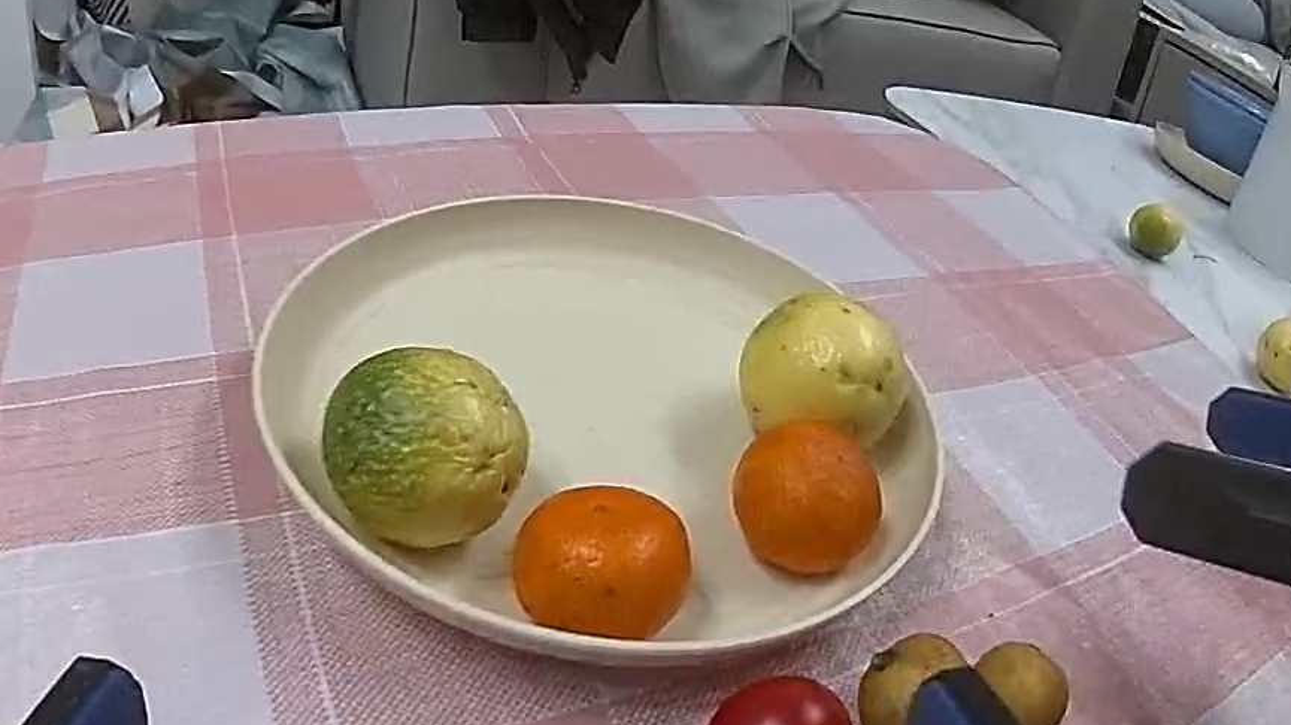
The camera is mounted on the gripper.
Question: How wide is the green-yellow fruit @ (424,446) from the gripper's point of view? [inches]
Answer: 1.9

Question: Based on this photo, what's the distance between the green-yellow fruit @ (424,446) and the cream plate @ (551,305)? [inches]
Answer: 4.8

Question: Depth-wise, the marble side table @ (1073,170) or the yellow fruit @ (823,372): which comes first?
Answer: yellow fruit

